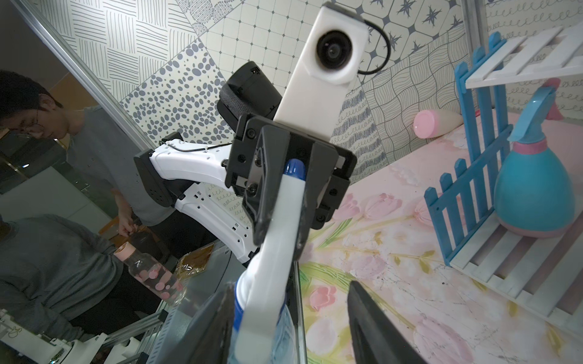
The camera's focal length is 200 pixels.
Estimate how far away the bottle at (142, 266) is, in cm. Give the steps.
Physical span ~ 26.9 cm
Opposite edges: (118, 247), (182, 298)
Span in the image = sqrt((182 - 118)**2 + (298 - 247)**2) = 82 px
Distance = focal length * physical span / span in the image = 200 * 26.9 / 82 = 65.6 cm
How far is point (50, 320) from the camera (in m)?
0.915
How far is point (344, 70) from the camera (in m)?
0.129
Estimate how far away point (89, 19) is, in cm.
53.8
